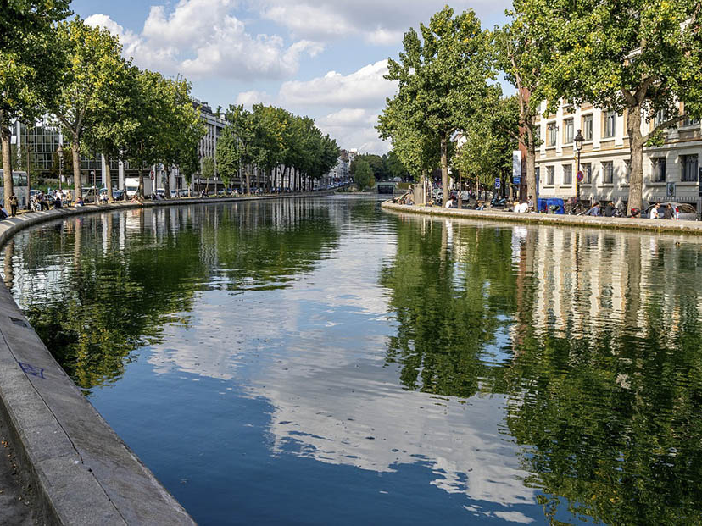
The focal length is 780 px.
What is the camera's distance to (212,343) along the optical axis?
1056 centimetres

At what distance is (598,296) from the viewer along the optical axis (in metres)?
14.8

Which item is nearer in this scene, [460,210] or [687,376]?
[687,376]

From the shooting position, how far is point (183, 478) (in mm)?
5823

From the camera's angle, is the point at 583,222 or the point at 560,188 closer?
the point at 583,222

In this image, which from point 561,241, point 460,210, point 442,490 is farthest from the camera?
point 460,210

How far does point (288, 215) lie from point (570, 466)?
50872mm

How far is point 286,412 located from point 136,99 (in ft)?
229

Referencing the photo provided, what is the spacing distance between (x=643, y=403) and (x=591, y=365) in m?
1.62

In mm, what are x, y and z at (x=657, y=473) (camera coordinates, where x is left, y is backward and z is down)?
(-2312, -5870, 1592)

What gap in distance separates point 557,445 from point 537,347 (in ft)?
12.7

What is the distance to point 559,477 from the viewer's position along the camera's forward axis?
19.2 ft

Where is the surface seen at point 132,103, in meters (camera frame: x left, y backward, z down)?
(20.34, -72.29, -14.85)

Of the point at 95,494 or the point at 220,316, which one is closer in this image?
the point at 95,494

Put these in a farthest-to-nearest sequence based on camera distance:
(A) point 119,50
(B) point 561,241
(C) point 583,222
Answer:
(A) point 119,50 → (C) point 583,222 → (B) point 561,241

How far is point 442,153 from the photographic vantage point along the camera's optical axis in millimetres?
66535

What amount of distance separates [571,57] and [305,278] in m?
27.2

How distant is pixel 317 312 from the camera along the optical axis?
13.2 meters

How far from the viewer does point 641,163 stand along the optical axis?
4151 cm

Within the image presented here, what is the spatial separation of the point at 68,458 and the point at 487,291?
11530 millimetres

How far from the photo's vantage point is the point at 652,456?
622cm

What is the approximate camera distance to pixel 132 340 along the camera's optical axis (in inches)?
425

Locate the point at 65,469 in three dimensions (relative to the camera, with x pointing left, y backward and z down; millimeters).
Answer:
(1755, -4770, 1272)
